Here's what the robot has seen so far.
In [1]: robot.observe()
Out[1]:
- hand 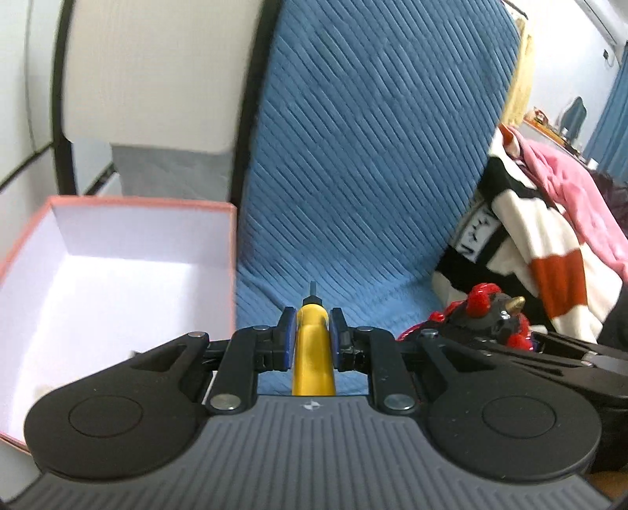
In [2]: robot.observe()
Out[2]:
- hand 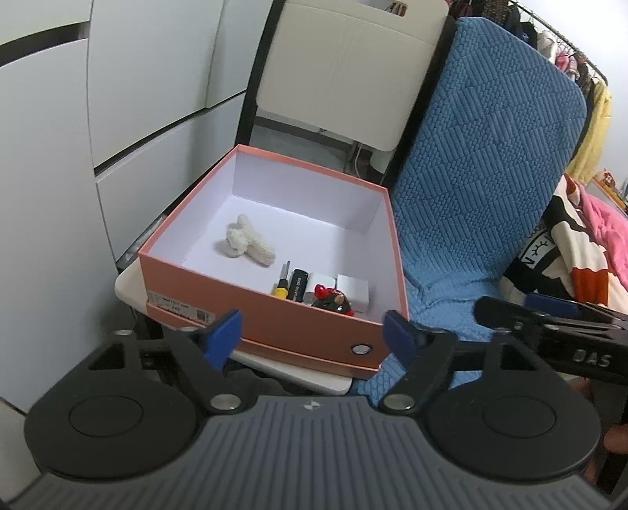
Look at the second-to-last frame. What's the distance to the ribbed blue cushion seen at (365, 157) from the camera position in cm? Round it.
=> 39
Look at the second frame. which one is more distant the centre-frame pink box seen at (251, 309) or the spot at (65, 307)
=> spot at (65, 307)
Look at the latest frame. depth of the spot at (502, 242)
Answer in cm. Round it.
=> 59
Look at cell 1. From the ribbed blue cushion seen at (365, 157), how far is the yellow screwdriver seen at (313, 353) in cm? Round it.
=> 33
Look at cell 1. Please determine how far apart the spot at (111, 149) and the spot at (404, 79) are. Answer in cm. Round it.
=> 87
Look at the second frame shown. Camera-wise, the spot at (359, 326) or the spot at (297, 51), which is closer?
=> spot at (359, 326)
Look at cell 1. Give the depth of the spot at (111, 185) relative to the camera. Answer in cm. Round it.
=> 78
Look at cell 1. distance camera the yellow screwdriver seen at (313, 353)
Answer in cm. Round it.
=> 12
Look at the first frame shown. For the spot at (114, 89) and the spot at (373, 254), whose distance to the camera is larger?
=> spot at (373, 254)
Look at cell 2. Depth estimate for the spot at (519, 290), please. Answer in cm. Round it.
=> 56
